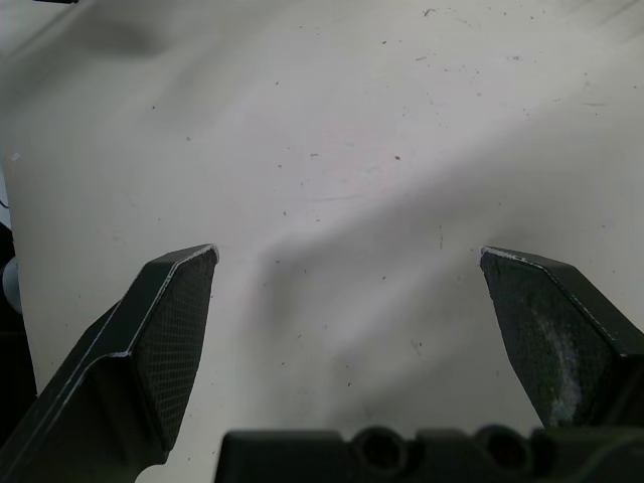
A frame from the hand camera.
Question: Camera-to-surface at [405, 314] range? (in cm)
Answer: 10.8cm.

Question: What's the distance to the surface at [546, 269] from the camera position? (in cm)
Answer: 7.4cm.

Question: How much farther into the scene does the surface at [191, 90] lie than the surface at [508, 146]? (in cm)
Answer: 5.2cm.

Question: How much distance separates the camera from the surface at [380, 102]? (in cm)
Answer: 14.3cm.

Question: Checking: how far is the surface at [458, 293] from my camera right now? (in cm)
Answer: 10.5cm.

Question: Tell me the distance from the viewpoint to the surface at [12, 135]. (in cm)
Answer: 19.8cm.

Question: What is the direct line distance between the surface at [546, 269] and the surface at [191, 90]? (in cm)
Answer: 15.9cm.

